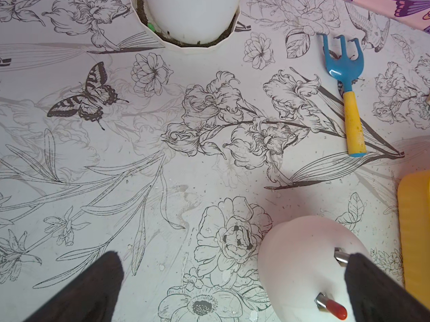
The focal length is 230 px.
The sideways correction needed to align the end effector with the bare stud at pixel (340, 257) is 0.10 m to the right.
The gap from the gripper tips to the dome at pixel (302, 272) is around 0.15 m.
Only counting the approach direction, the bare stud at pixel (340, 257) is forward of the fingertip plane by 0.08 m.
